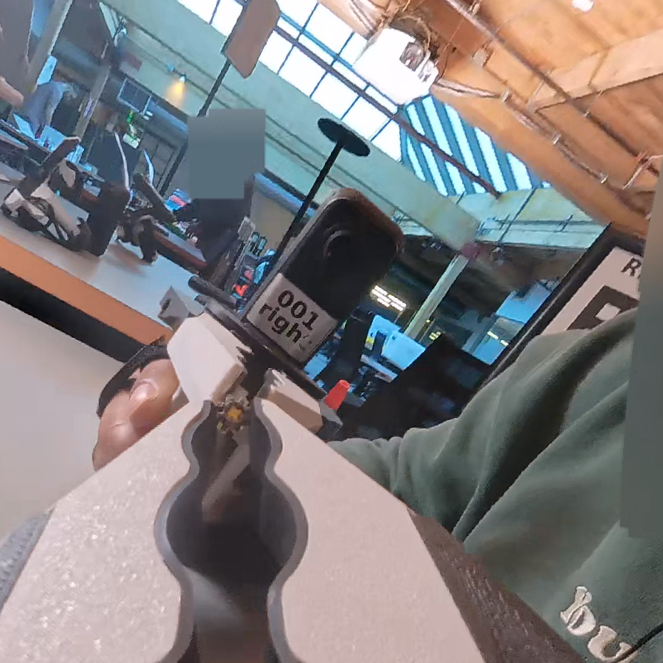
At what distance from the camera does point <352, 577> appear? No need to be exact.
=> Approx. 0.08 m.
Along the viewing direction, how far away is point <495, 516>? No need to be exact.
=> Approx. 0.31 m.
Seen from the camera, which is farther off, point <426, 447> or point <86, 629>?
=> Point <426, 447>.
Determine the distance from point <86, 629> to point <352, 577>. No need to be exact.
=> Approx. 0.04 m.
